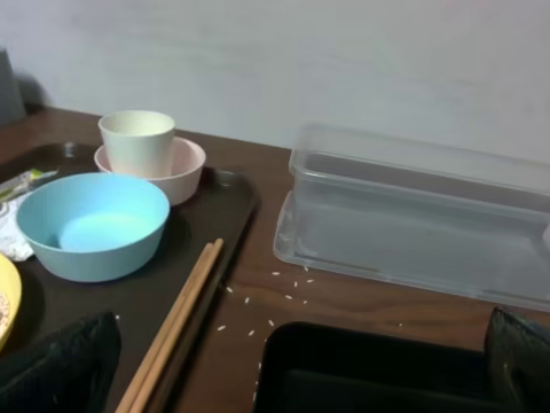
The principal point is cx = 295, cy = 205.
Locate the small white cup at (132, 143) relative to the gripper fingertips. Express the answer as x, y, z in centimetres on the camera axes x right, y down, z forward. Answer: (-16.2, -9.5, 27.2)
